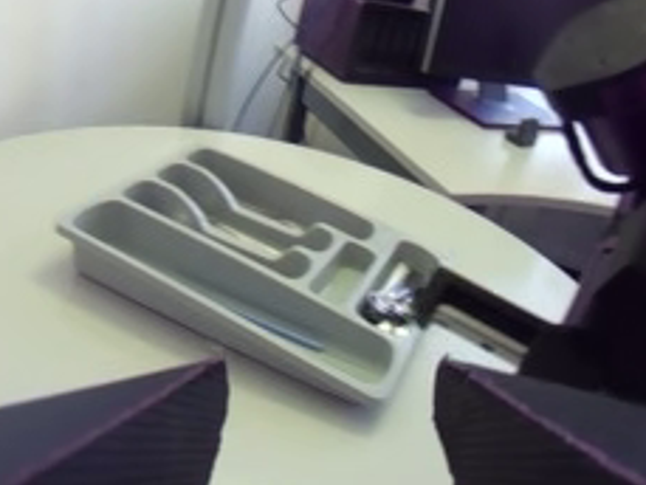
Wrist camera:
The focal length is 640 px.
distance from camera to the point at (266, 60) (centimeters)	154
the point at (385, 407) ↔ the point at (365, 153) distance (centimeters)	82
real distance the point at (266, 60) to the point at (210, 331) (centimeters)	110
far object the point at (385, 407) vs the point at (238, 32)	point at (238, 32)
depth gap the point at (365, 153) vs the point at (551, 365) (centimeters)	110
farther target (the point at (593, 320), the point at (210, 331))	point at (210, 331)
